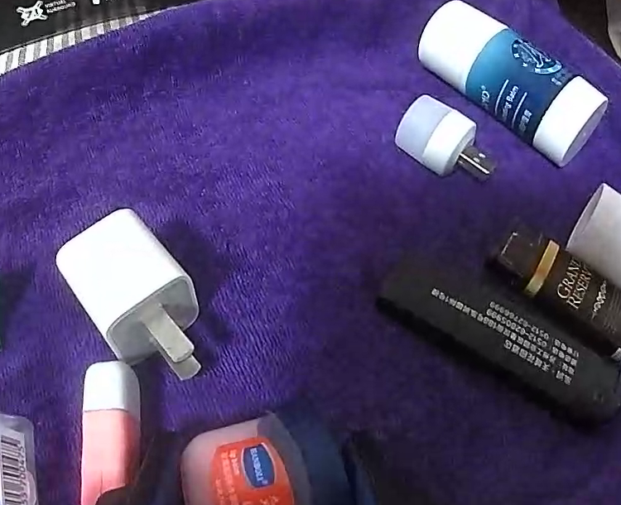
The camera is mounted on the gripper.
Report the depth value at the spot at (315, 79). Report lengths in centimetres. That's 20.2 cm.
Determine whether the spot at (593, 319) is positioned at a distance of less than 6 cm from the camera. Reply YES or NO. NO
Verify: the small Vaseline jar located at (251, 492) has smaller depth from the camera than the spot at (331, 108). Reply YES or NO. YES
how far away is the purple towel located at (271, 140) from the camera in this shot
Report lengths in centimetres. Estimated at 18.2 cm.
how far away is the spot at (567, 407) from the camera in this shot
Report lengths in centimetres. Somewhere near 12.5 cm.
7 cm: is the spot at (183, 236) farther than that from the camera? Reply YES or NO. YES
